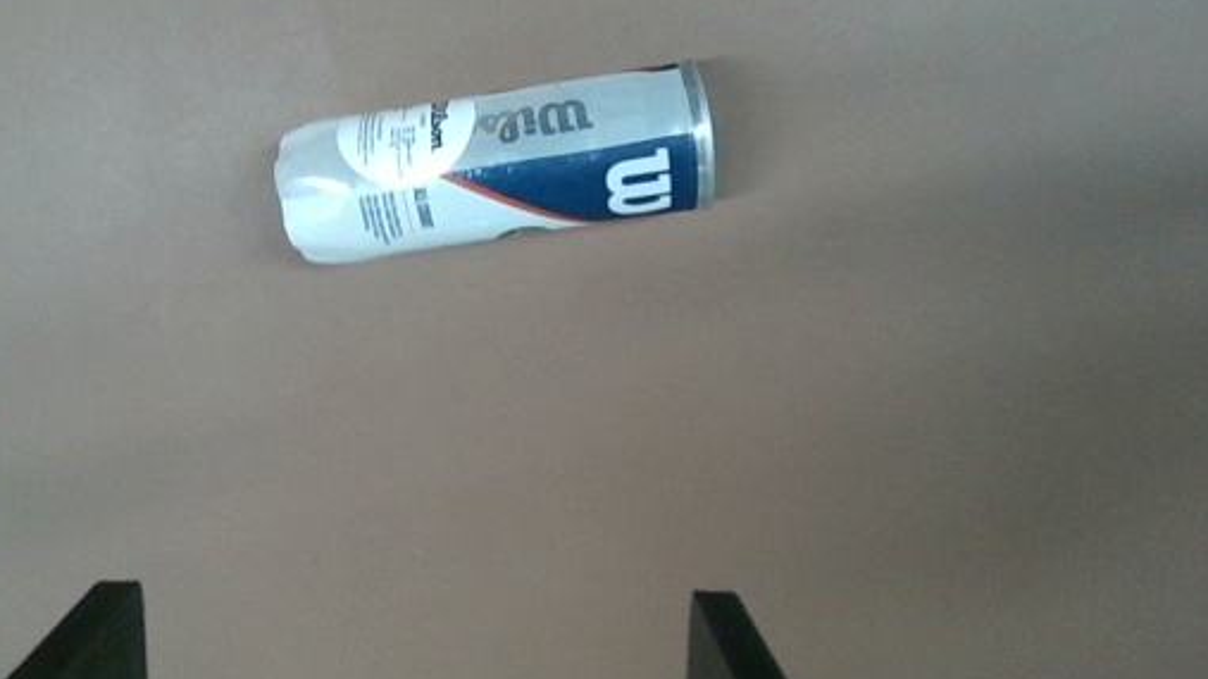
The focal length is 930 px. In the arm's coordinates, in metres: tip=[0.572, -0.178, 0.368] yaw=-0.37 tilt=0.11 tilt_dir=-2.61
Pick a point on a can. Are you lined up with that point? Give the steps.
Can: pixel (615, 146)
Where the gripper would land: (501, 291)
Gap right in the picture ≈ 0.058 m
Gap up in the picture ≈ 0.082 m
Picture right, in the arm's axes = (cos(yaw), sin(yaw)) = (cos(-0.37), sin(-0.37)) = (0.932, -0.362)
Picture up, in the arm's axes = (-sin(yaw), cos(yaw)) = (0.362, 0.932)
Move = gap right × picture right + gap up × picture up = 0.058 × (0.932, -0.362) + 0.082 × (0.362, 0.932) = (0.084, 0.055) m
Target = tip + move = (0.572, -0.178) + (0.084, 0.055) = (0.656, -0.123) m
Length of the move = √(0.084² + 0.055²) = 0.100 m
Lined up (within 0.02 m)? 0.100 ≥ 0.02, so no
